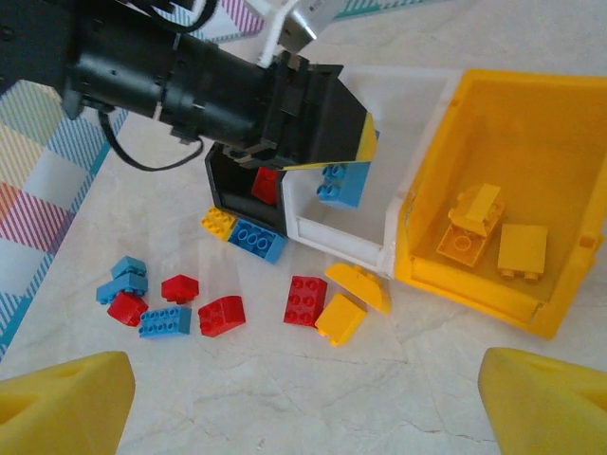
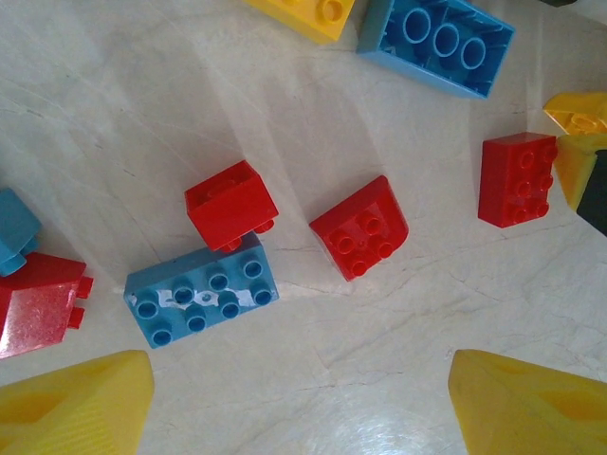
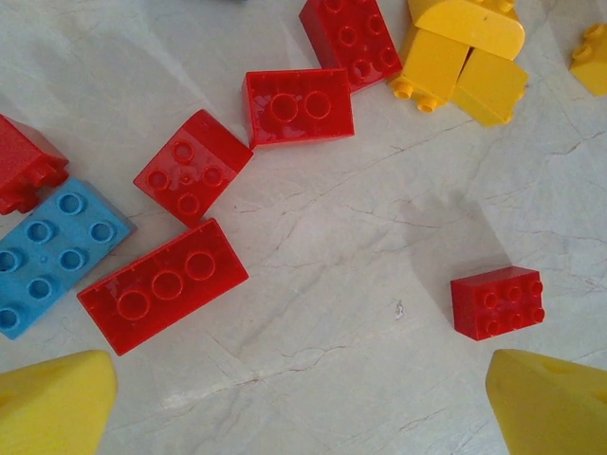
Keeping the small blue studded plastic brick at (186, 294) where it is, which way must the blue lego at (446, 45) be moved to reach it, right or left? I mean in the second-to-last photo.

left

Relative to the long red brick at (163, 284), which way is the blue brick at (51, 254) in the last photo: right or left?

left

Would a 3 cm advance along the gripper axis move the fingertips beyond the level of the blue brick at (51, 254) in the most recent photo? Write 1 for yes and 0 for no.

0

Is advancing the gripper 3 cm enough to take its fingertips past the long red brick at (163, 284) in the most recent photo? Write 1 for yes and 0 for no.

0

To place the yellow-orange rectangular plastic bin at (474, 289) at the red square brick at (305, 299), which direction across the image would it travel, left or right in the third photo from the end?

left

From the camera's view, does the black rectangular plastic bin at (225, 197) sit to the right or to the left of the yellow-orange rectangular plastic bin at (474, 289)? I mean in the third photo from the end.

left

